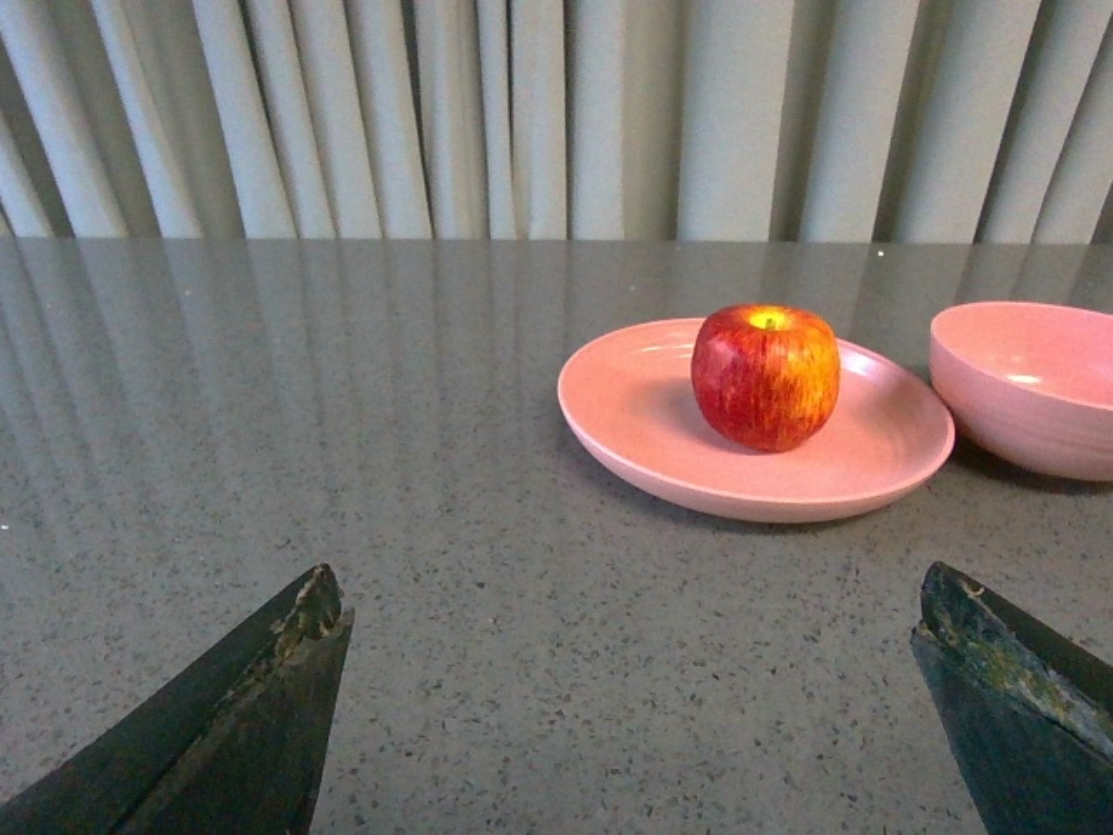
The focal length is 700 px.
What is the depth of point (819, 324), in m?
0.326
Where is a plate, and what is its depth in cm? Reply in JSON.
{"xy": [644, 427], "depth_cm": 36.6}
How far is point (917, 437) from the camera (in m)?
0.340
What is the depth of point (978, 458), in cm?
35.2
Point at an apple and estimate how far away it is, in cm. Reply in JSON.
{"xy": [764, 376], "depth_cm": 31.1}
